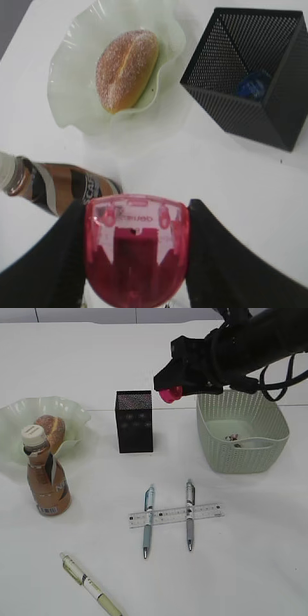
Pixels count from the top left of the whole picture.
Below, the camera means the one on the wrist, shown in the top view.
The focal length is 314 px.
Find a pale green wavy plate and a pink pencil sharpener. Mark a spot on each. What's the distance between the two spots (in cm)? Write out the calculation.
Pale green wavy plate: pixel (75, 90), depth ≈ 46.9 cm
Pink pencil sharpener: pixel (136, 247), depth ≈ 9.9 cm
Gap across the image ≈ 14.2 cm
Depth gap = 46.9 − 9.9 = 37.0 cm
Straight-line distance = √(gap across the image² + depth gap²) = √(14.2² + 37.0²) = 39.6 cm
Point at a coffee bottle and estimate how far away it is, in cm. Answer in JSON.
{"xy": [52, 183], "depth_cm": 31.2}
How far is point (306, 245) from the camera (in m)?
0.266
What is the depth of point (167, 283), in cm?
10.1
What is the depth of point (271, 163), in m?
0.304
